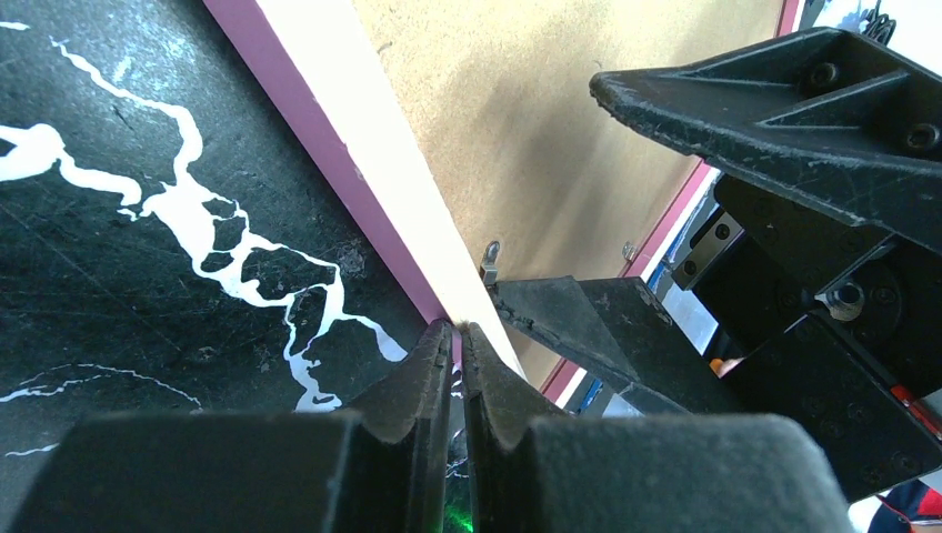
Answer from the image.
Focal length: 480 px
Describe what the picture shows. A robot's black gripper reaches for the edge of a pink frame with a tan backing board, lying on a black surface with white marble-like veins, while another black gripper is close by on the right.
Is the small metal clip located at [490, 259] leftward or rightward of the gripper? right
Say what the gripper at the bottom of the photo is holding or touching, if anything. The gripper's fingertips are at the edge of a pink-sided frame with a pale face.
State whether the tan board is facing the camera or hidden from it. The tan board is facing the camera, though partly blocked by black robot parts.
